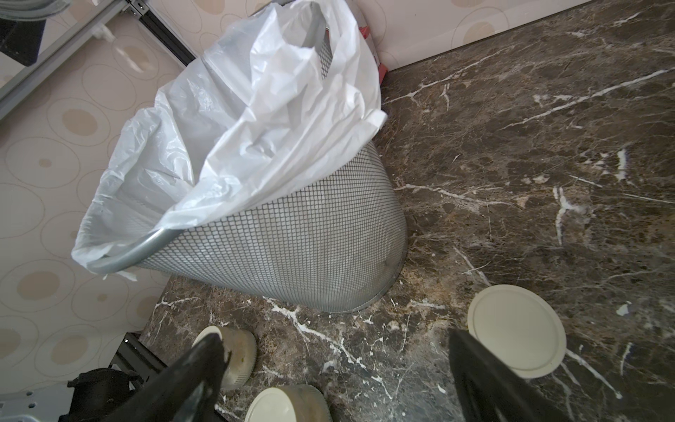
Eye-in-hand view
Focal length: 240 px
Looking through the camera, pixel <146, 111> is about 256mm away.
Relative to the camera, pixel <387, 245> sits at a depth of 282mm.
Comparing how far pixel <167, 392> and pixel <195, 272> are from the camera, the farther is pixel <195, 272>.
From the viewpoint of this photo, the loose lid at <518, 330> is 233mm away.
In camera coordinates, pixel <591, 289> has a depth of 232mm.
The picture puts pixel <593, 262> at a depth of 240mm.
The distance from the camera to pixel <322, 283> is 256mm.
